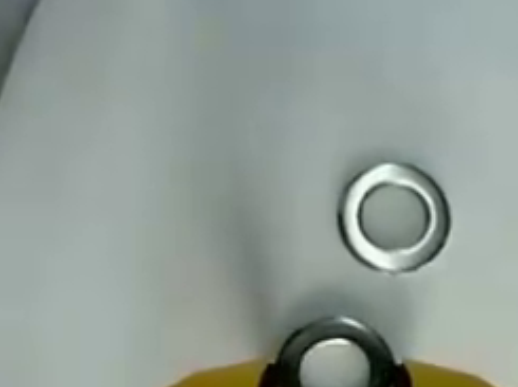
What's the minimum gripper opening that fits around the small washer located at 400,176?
0.035 meters
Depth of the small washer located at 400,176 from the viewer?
0.146 meters
